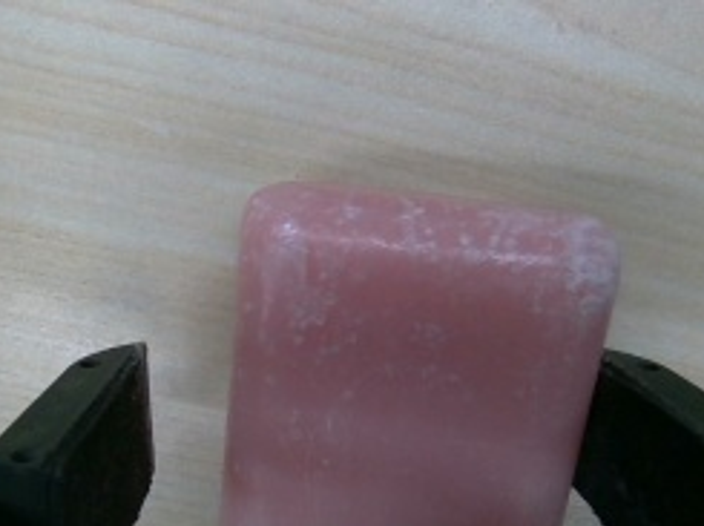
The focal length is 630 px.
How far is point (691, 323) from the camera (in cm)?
11.0
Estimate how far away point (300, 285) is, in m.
0.075
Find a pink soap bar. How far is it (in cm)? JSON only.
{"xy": [429, 300], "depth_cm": 7.0}
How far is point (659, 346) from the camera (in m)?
0.111
